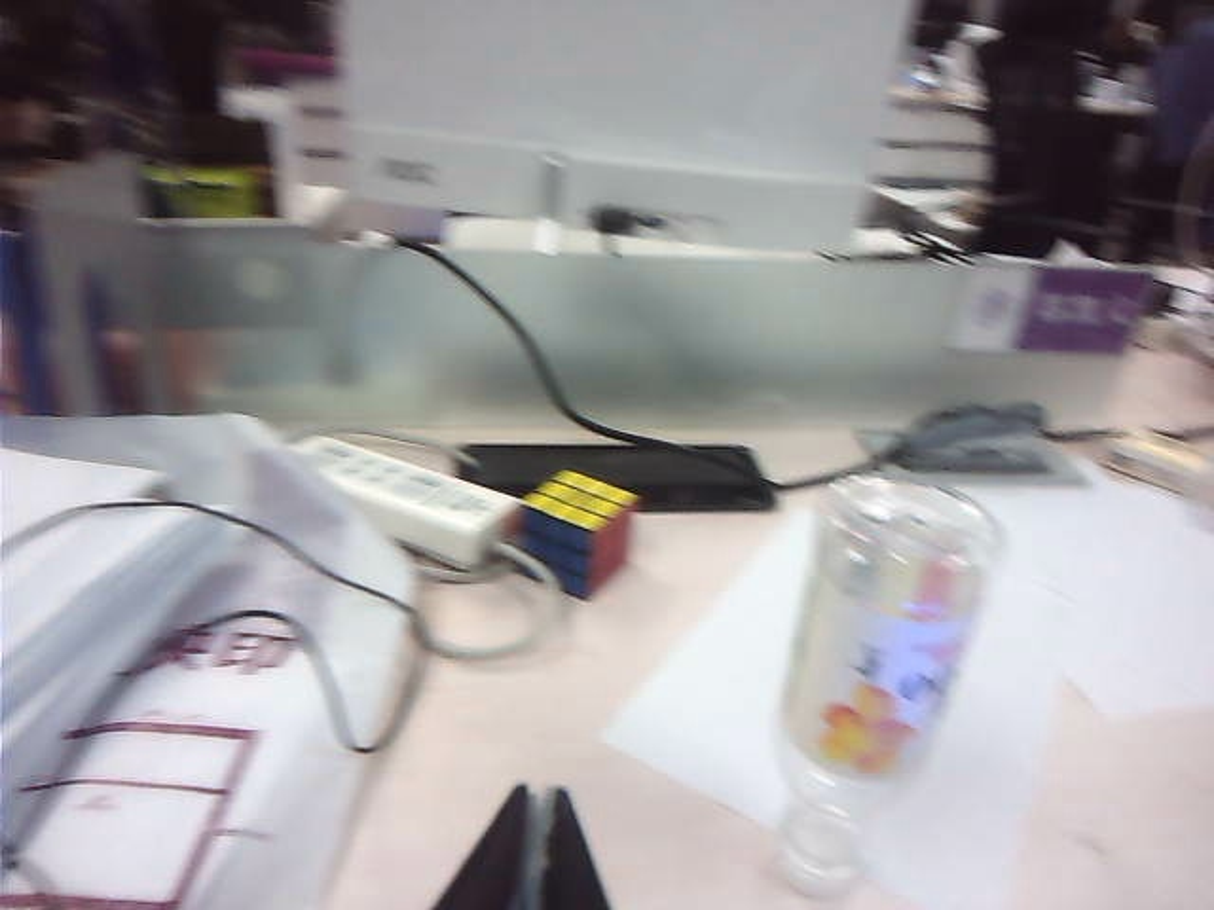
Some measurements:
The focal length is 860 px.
width of the puzzle cube in scene:
7.8 cm
dist the puzzle cube at (579,529) to the bottle at (877,664):
26.5 cm
farther one between the bottle and the power strip:
the power strip
